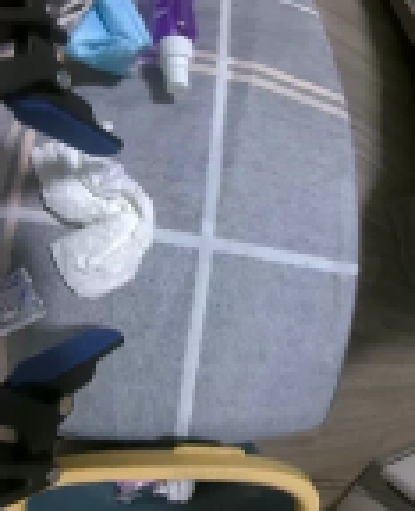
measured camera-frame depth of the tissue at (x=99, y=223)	11.7 centimeters
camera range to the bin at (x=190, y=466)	10.9 centimeters
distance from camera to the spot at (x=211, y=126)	14.8 centimeters
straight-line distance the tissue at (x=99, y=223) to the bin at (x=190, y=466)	13.5 centimeters
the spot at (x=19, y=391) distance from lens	5.0 centimeters
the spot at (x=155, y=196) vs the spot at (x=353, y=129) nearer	the spot at (x=155, y=196)
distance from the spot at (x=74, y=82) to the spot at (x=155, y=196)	9.9 centimeters
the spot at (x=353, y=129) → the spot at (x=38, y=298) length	57.9 centimeters
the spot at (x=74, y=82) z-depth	13.1 centimeters
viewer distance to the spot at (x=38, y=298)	12.5 centimeters
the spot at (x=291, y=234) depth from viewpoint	15.6 centimeters
